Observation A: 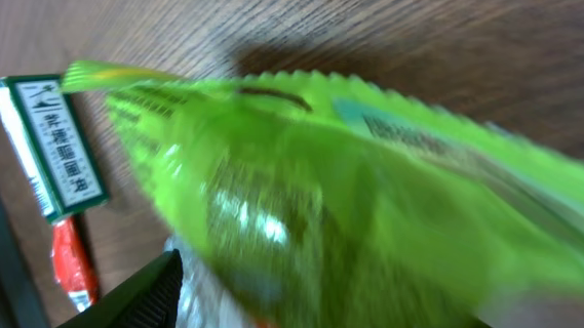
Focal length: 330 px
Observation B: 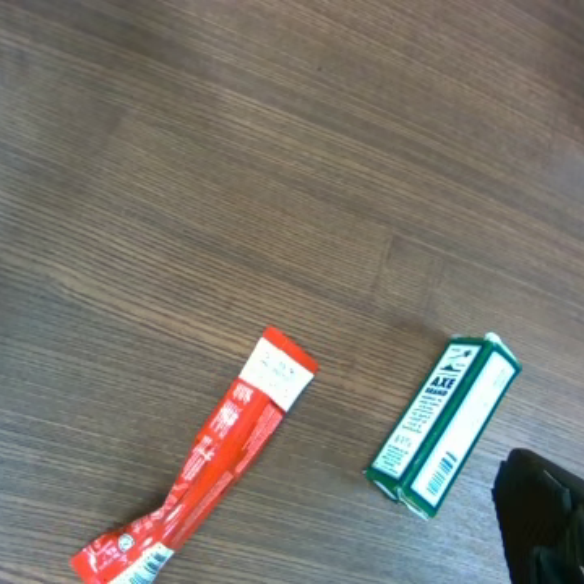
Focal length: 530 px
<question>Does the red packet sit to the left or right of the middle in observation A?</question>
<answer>Left.</answer>
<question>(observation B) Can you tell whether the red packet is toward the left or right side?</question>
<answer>Left.</answer>
